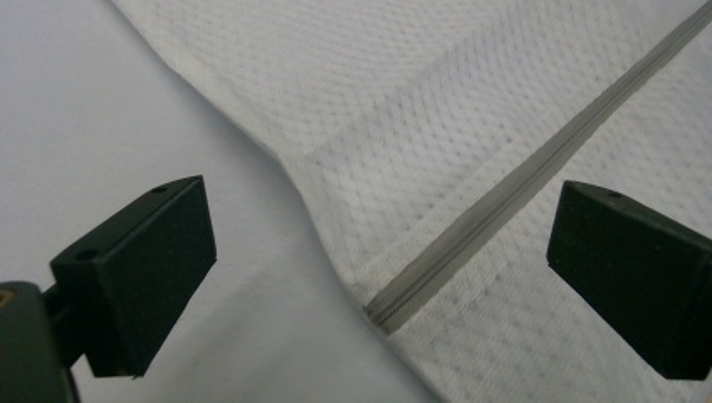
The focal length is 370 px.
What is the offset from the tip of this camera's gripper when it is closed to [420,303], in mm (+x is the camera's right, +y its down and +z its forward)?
(14, 36, 23)

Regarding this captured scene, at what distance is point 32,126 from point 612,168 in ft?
0.85

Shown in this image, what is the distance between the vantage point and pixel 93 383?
103 millimetres

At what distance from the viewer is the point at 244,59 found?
0.574ft

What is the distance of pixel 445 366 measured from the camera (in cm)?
12.7

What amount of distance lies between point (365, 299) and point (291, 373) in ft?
0.11

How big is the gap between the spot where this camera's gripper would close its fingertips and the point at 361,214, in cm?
3.5

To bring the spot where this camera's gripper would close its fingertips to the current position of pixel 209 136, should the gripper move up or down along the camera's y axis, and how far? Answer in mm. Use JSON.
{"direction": "up", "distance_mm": 30}

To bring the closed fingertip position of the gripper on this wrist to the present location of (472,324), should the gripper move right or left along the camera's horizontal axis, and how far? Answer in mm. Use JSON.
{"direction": "right", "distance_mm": 33}

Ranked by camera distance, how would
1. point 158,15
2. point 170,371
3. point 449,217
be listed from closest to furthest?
point 170,371
point 449,217
point 158,15

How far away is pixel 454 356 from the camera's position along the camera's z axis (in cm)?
12.9

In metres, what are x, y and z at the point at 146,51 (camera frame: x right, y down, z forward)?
(-0.100, -0.072, 0.172)

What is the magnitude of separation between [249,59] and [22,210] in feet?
0.36

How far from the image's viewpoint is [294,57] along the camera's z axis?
17.7 centimetres

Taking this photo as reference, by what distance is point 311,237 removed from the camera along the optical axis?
140 mm

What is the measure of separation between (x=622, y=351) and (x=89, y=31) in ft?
0.90

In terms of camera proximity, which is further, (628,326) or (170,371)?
(170,371)

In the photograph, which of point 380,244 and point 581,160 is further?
point 581,160

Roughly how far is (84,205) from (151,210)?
0.09 metres

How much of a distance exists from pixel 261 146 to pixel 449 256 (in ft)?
0.29

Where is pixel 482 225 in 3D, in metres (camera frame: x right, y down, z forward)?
(0.052, 0.010, 0.151)

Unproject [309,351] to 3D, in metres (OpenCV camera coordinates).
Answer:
(-0.016, 0.051, 0.123)

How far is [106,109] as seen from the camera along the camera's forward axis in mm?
156

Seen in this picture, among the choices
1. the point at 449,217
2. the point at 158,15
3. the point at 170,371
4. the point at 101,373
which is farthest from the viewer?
the point at 158,15

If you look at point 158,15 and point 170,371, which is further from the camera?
point 158,15

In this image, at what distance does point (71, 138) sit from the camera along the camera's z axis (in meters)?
0.15

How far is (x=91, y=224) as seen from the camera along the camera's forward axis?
134 mm
